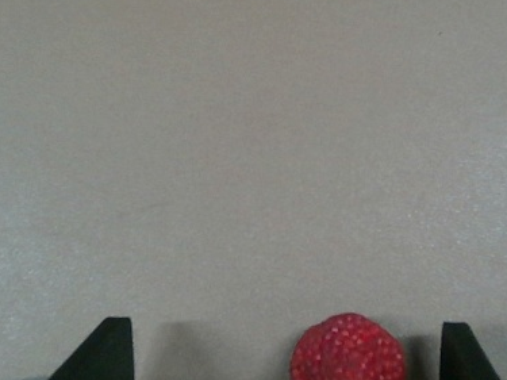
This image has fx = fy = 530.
What's the range from the camera to the berry (cm)?
Answer: Roughly 13.7 centimeters.
Does reaching the berry mean moving the hand left or right?
Answer: Right.
